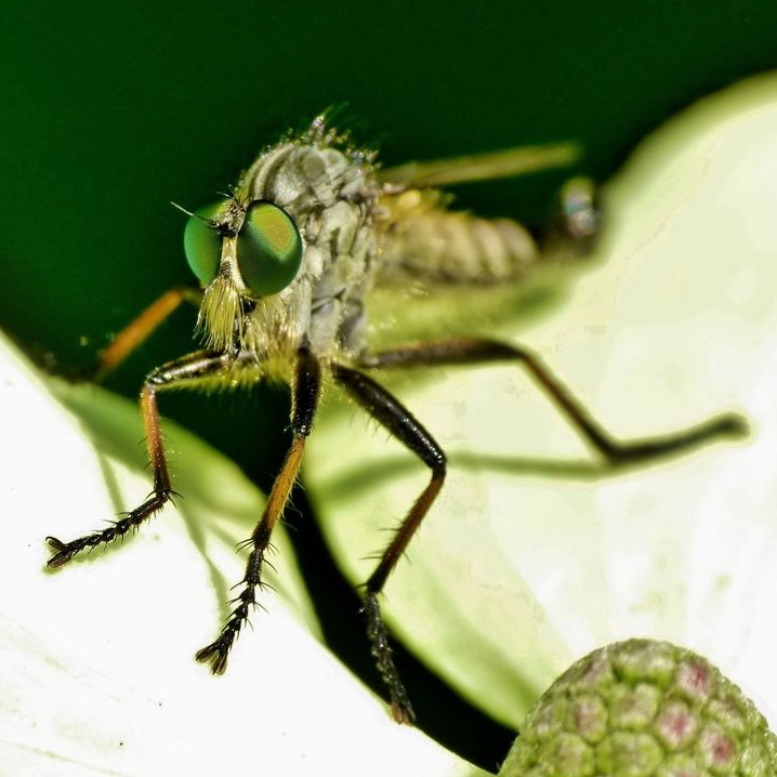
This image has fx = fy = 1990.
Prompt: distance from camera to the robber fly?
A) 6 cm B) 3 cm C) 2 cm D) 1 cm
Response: B

